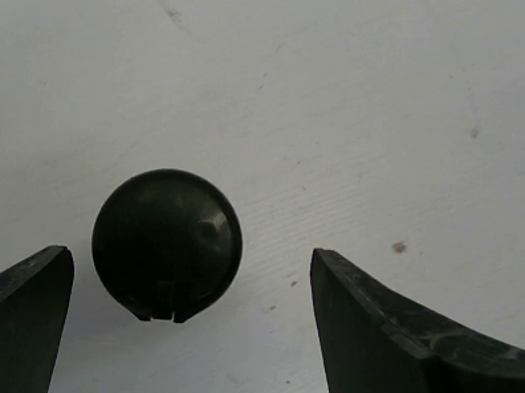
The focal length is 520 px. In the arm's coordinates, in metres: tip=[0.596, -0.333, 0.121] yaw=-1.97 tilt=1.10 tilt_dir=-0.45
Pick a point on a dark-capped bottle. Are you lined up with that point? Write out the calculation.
Dark-capped bottle: at (166, 244)
Going straight down, the gripper lands at: (188, 260)
Gap right in the image: about -0.007 m
Gap up in the image: about 0.003 m
Image right, in the arm's axes = (cos(yaw), sin(yaw)) = (cos(-1.97), sin(-1.97)) = (-0.389, -0.921)
Image up, in the arm's axes = (-sin(yaw), cos(yaw)) = (0.921, -0.389)
Move = gap right * image right + gap up * image up = -0.007 * (-0.389, -0.921) + 0.003 * (0.921, -0.389) = (0.005, 0.005) m
New position = tip + move = (0.596, -0.333) + (0.005, 0.005) = (0.601, -0.328) m
Distance to move = sqrt(0.005^2 + 0.005^2) = 0.007 m
Lined up (within 0.02 m)? 0.007 < 0.02, so yes
